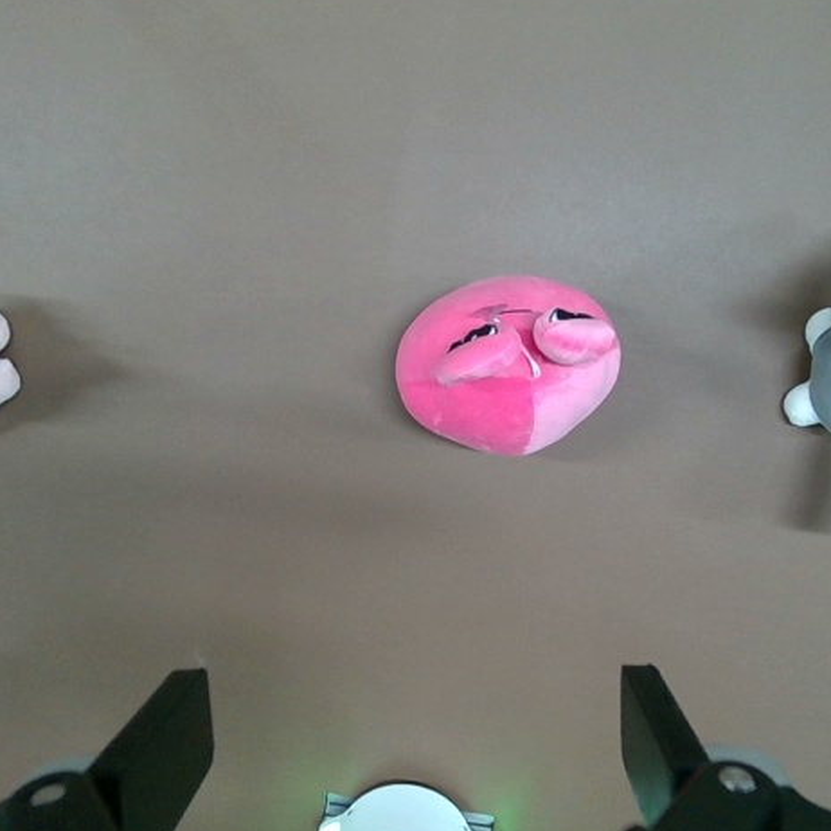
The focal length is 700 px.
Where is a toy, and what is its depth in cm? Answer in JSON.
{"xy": [504, 366], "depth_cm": 47.6}
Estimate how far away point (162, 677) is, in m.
0.724
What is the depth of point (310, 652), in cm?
71.7
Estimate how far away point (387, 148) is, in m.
0.632
